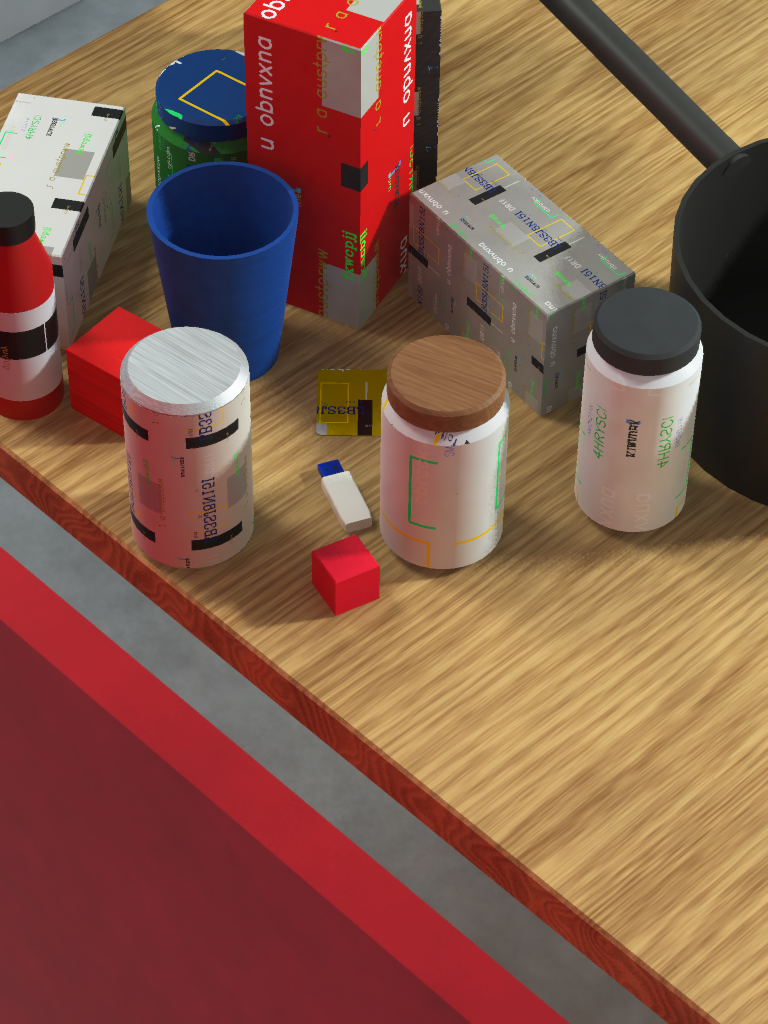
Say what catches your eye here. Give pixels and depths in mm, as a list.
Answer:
- cup (226, 226): 1622 mm
- box (337, 141): 1567 mm

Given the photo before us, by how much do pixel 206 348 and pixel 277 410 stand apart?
150 millimetres

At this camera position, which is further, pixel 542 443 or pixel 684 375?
pixel 542 443

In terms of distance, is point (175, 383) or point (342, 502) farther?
point (342, 502)

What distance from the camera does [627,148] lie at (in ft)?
5.832

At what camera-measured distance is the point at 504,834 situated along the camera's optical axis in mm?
1404

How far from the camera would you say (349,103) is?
1544 mm

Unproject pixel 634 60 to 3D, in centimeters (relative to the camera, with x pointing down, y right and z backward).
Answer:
(-25.7, 14.3, -162.7)

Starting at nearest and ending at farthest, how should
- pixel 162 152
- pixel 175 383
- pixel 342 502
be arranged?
1. pixel 175 383
2. pixel 342 502
3. pixel 162 152

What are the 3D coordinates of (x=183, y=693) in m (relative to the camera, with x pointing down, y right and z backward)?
(0.160, -0.176, -2.512)

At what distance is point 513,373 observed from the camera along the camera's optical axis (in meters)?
1.614

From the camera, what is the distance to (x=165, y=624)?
256.8cm

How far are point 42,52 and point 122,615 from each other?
2.775 ft

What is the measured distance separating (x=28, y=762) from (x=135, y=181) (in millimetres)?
849

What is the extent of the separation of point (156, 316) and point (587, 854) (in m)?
0.453

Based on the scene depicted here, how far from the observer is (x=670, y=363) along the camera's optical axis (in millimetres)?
1457

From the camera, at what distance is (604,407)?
1.484 meters

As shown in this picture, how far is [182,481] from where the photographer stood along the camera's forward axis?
4.831ft
